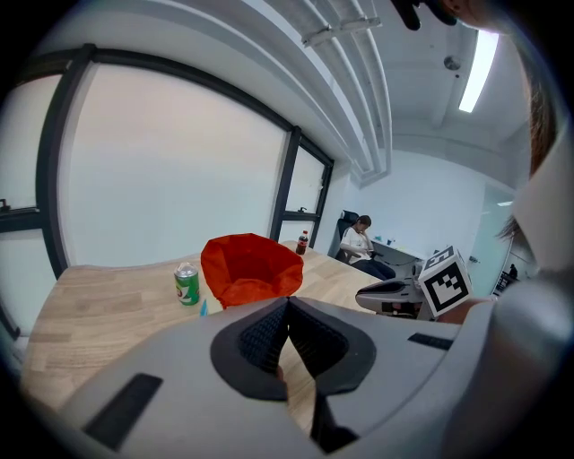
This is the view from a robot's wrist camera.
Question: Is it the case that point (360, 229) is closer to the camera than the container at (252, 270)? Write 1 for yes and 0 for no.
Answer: 0

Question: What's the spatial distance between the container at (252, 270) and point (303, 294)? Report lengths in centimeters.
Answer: 27.8 centimeters

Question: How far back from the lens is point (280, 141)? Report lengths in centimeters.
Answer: 113.0 centimeters

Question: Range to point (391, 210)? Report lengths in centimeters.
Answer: 208.4 centimeters

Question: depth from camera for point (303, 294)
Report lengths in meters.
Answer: 0.495 meters

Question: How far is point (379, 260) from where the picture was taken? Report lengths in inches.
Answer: 81.1 inches

